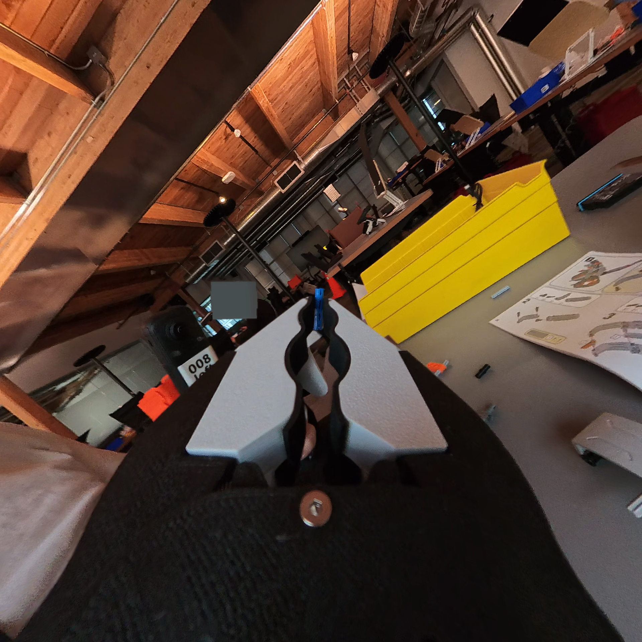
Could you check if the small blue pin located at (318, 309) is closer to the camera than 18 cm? yes
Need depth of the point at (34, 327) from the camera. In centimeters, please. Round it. 363 cm
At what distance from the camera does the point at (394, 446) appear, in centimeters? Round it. 6 cm
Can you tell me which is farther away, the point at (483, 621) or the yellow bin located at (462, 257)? the yellow bin located at (462, 257)
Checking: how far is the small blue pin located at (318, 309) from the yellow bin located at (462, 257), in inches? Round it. 13 in
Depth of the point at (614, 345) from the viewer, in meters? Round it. 0.18 m
